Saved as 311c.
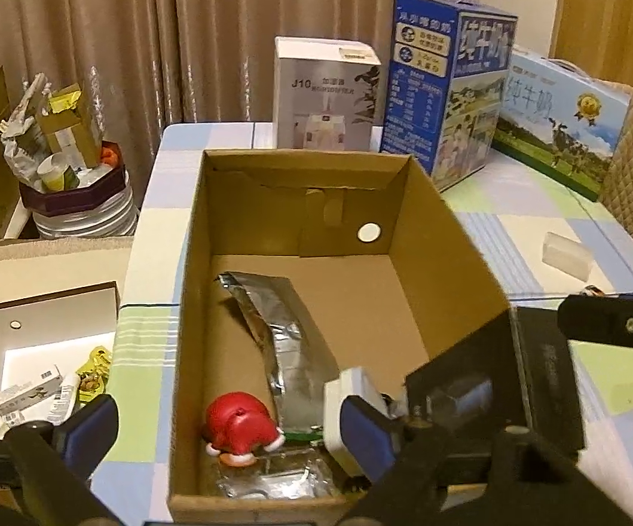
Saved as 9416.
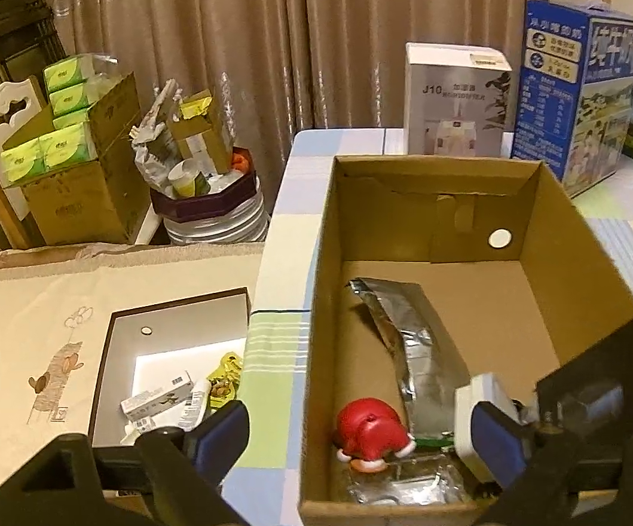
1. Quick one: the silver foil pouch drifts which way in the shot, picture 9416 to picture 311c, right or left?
Left
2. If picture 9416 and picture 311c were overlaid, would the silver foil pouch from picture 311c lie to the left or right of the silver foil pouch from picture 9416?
Left
